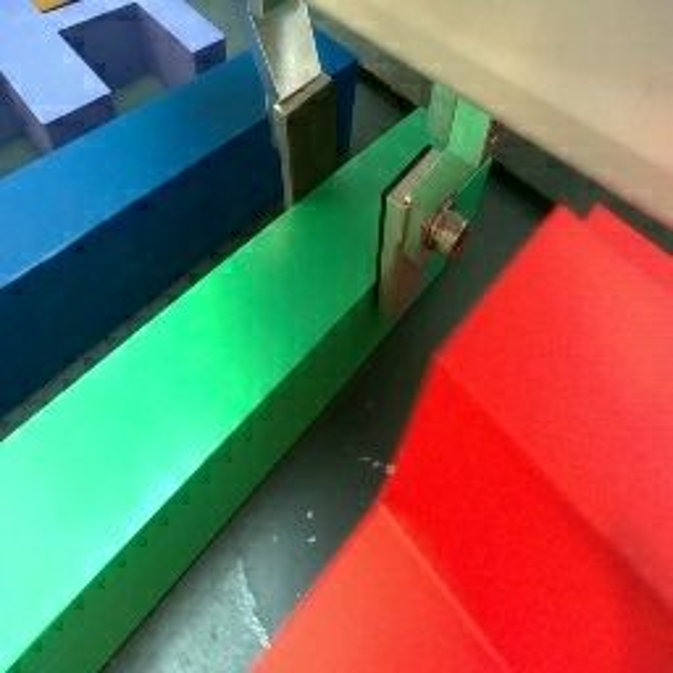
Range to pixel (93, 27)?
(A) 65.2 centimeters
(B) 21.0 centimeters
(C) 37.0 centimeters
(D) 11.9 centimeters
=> (B) 21.0 centimeters
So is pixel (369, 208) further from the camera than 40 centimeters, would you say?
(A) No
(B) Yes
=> (A) No
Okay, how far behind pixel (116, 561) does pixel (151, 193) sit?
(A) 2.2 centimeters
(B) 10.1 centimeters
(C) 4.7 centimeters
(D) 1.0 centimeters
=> (C) 4.7 centimeters
